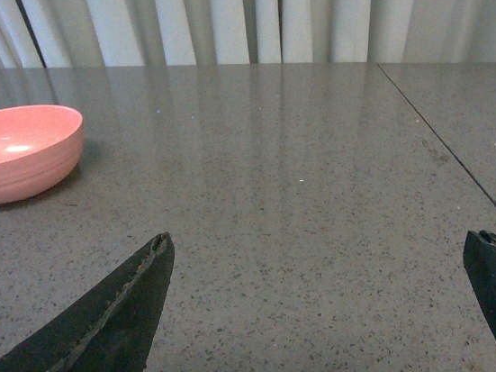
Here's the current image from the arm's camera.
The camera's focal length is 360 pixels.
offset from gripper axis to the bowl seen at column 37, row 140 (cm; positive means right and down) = [-27, 10]
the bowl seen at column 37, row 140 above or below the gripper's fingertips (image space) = above
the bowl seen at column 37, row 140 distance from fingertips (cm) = 40
